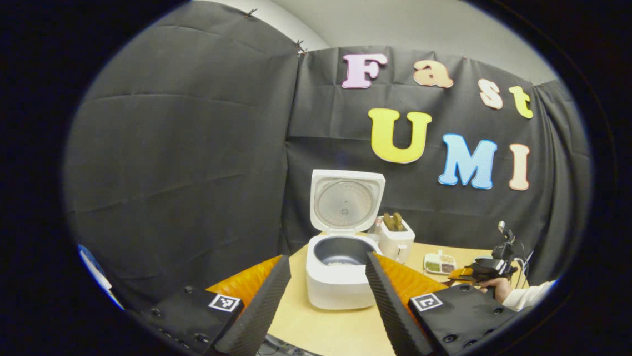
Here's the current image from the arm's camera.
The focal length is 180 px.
distance from camera to the spot at (x=384, y=60)?
=> 33.2 inches
Identify whichever of the spot at (x=299, y=206) and the spot at (x=456, y=225) lies farther from the camera.
=> the spot at (x=299, y=206)
Of the spot at (x=243, y=87) and the spot at (x=352, y=168), which one is farther from the camera?
=> the spot at (x=352, y=168)
How much farther into the scene does the spot at (x=291, y=157) lie than the spot at (x=444, y=206)?
=> 14.2 inches
distance the spot at (x=384, y=60) and the spot at (x=456, y=225)
=> 49.7 inches
